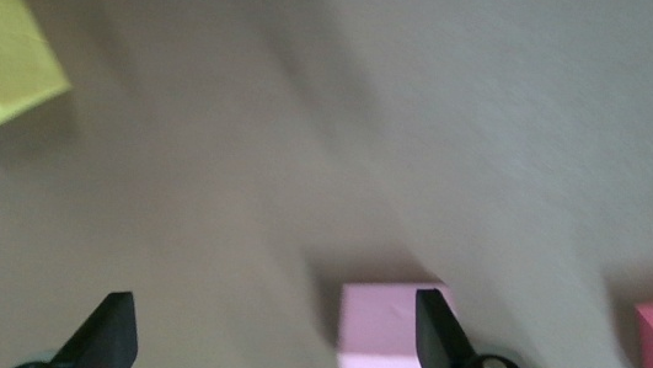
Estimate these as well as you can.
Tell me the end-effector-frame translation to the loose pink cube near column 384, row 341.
Right: 51 mm, down: 63 mm, forward: 75 mm
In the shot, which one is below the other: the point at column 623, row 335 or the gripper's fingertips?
The point at column 623, row 335
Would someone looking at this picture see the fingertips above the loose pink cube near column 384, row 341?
Yes
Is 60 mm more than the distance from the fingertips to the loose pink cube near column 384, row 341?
No
